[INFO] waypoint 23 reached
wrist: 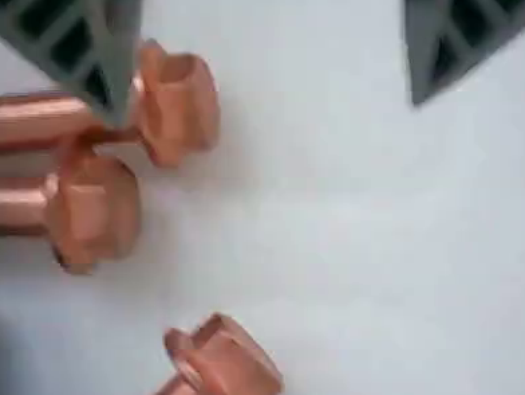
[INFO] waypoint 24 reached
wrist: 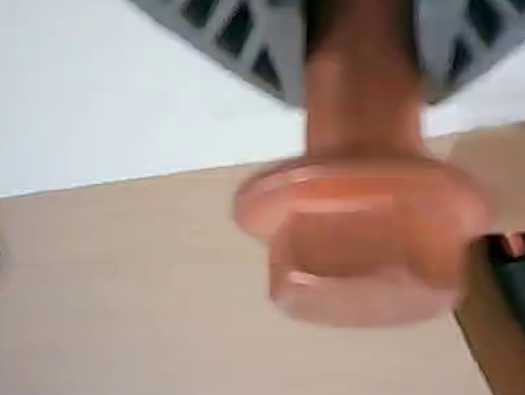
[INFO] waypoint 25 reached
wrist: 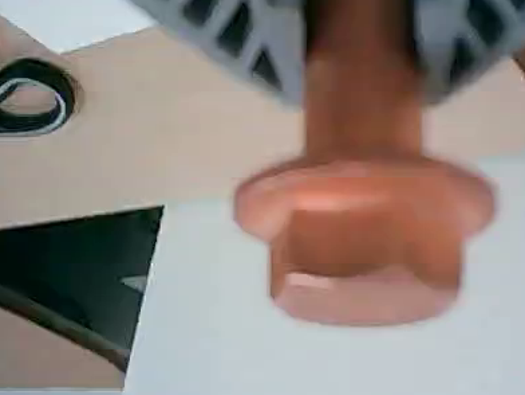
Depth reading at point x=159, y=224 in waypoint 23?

approx. 19.0 cm

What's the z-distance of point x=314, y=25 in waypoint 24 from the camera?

approx. 9.4 cm

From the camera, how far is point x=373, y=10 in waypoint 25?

approx. 9.0 cm

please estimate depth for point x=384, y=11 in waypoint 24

approx. 9.3 cm

